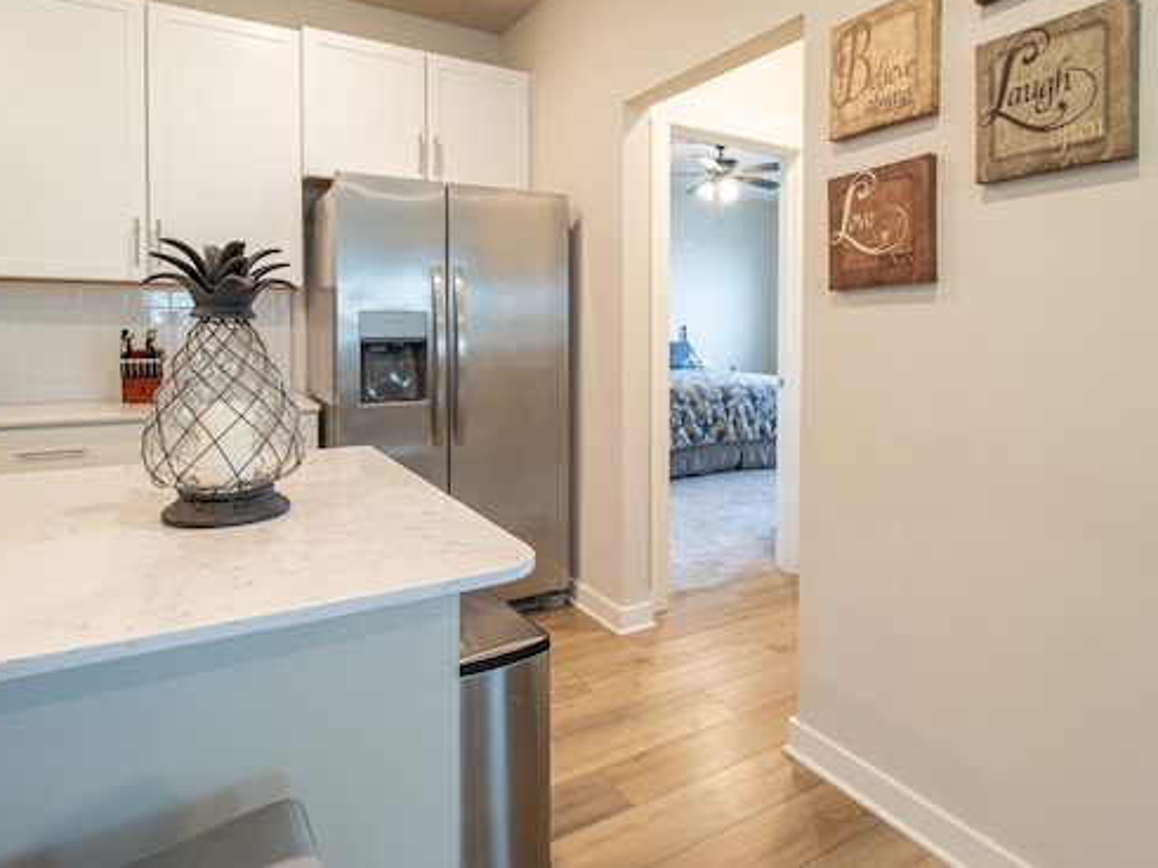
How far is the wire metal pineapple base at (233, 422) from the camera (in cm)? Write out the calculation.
Opposite edges: (223, 316), (223, 528)
Physical size ≈ 32.4 cm
Size in pixels = 528 - 316 = 212 px
Focal length ≈ 730 px
Depth = focal length * physical size / size in pixels = 730 * 32.4 / 212 = 111.6 cm
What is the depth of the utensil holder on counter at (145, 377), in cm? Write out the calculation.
Opposite edges: (138, 350), (138, 404)
Physical size ≈ 21.3 cm
Size in pixels = 404 - 350 = 54 px
Depth = focal length * physical size / size in pixels = 730 * 21.3 / 54 = 287.9 cm
